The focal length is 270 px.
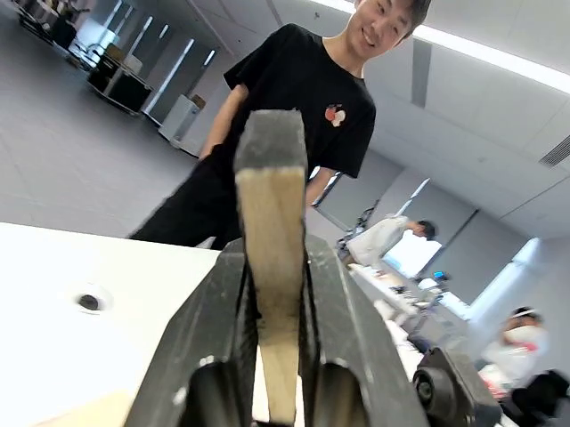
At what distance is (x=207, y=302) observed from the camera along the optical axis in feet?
0.200

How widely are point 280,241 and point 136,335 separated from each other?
1.156ft

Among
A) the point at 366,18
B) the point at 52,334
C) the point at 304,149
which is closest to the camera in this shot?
the point at 304,149

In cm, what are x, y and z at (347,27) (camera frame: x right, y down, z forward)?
(20.0, -63.4, 85.5)

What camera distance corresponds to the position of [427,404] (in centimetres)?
14.5

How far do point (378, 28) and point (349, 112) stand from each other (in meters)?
0.238

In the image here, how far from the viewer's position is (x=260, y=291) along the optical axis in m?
0.069

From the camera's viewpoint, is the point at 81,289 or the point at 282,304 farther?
the point at 81,289

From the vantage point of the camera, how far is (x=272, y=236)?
0.062 metres

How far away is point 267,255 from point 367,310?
2.6 cm

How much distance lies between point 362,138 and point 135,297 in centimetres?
83.3

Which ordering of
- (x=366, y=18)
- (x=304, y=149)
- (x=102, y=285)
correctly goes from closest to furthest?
(x=304, y=149) < (x=102, y=285) < (x=366, y=18)

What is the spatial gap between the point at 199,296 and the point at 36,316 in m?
0.323

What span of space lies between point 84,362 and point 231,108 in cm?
84.6

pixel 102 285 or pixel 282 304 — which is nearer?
pixel 282 304

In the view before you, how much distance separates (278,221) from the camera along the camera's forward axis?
60mm

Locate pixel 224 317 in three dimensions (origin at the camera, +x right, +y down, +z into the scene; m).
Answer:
(-0.013, 0.019, 0.057)

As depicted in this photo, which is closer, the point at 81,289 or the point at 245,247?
the point at 245,247

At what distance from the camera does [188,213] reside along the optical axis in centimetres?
92.0

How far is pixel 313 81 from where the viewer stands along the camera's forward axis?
0.876 m

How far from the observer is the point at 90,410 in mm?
209

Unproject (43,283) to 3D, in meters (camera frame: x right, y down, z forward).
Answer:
(-0.279, 0.065, 0.311)

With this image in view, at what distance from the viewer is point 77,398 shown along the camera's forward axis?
0.236 m
